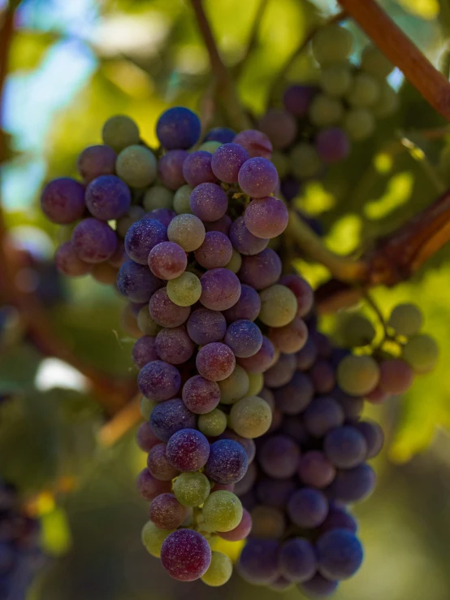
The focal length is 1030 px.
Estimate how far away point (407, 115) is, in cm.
50.9
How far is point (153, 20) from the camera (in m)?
0.613
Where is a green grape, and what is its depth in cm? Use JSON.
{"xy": [222, 510], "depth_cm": 30.6}
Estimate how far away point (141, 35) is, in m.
0.614
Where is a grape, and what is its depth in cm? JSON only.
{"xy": [187, 555], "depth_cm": 29.8}
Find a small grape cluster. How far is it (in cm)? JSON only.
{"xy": [327, 109], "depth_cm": 45.0}
